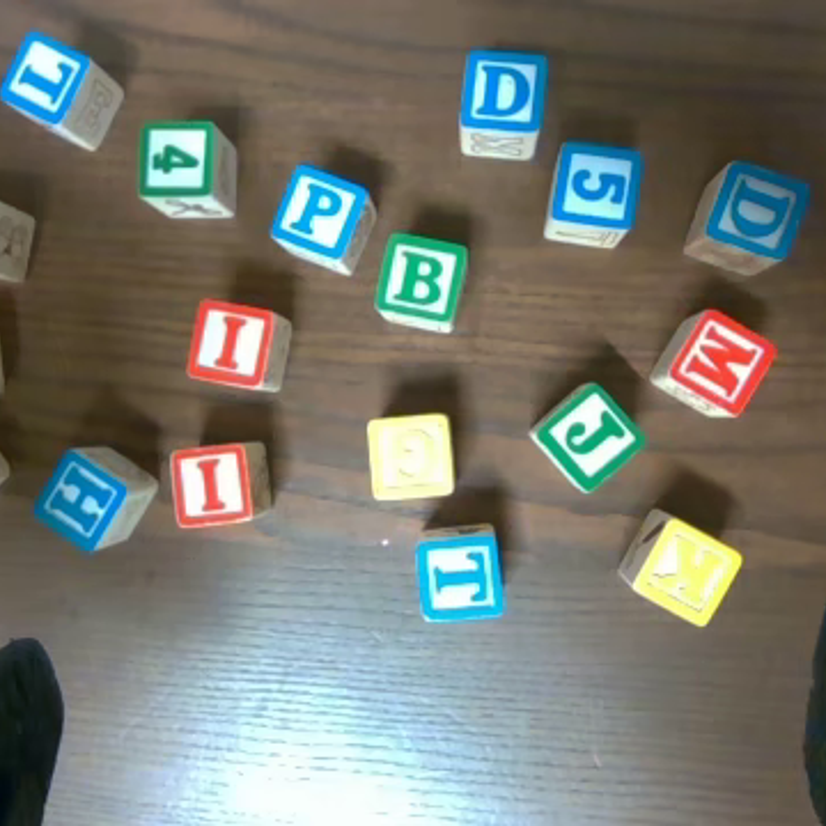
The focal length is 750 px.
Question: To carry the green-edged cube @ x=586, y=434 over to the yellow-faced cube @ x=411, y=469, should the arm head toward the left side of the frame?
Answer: yes

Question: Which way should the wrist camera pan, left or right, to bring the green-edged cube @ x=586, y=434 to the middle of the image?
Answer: right

